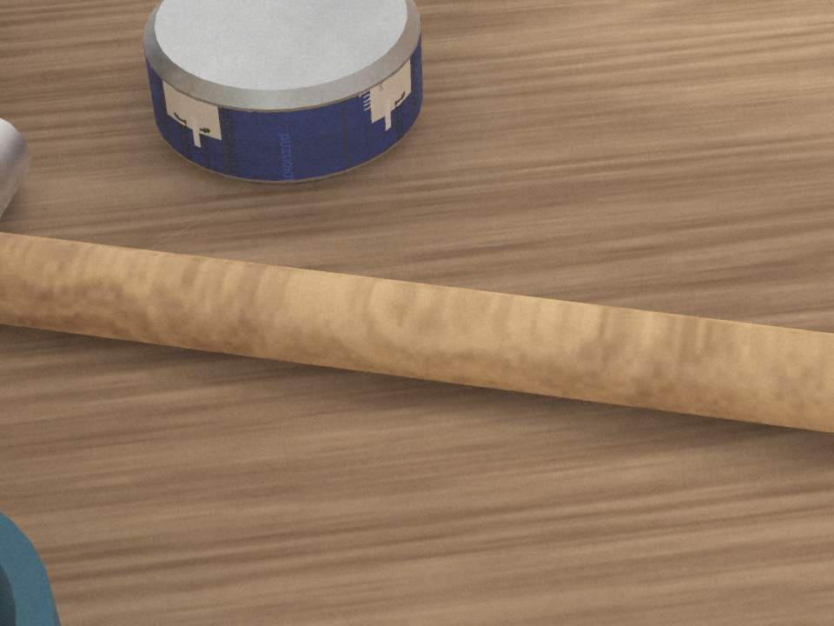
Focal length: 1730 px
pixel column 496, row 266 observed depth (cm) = 49.4
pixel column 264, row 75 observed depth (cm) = 50.5
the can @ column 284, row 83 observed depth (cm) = 50.2
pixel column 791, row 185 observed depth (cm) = 51.7
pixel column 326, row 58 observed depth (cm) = 51.1
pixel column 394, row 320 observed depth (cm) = 44.4
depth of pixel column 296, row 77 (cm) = 50.4
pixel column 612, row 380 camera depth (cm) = 43.6
